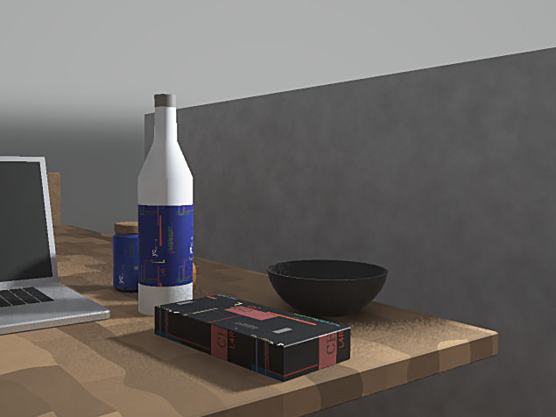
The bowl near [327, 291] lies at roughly 757 mm from the camera.
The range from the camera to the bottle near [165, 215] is 789 mm.
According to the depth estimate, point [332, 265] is 916 mm from the camera.
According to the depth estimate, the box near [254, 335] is 586 mm from the camera.
